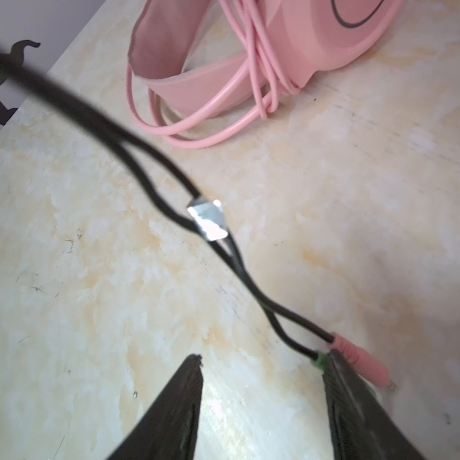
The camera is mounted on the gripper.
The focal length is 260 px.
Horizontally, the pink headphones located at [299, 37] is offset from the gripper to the right.
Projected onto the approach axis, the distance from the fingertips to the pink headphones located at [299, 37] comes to 99 millimeters.
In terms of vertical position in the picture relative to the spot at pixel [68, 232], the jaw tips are further down.
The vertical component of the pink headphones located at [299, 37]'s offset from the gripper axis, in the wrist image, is 106 millimeters up.
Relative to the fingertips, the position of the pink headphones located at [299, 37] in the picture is higher.
